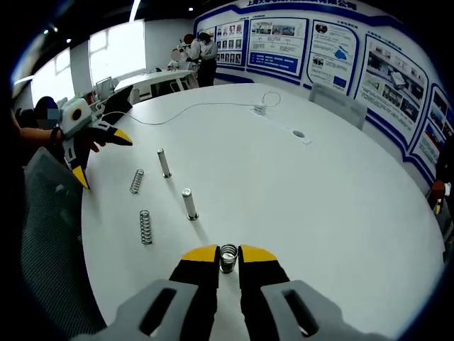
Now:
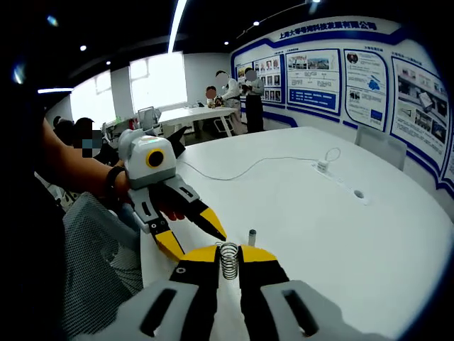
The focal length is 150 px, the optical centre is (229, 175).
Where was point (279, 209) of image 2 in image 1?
[202, 141]
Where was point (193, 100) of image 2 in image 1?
[151, 66]
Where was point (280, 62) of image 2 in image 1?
[244, 27]
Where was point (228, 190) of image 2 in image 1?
[160, 131]
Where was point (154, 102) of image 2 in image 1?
[112, 73]
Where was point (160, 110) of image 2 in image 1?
[118, 79]
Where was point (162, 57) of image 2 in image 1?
[123, 26]
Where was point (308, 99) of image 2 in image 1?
[268, 62]
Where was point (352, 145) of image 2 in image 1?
[304, 100]
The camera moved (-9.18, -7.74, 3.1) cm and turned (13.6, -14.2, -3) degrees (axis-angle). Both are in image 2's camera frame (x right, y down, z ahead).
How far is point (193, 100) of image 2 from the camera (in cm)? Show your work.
In image 1: (151, 66)
Lens distortion: too large to triangulate
Estimated depth: about 409.5 cm
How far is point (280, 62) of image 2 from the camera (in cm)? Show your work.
In image 1: (244, 27)
Lens distortion: too large to triangulate
Estimated depth: about 224.4 cm
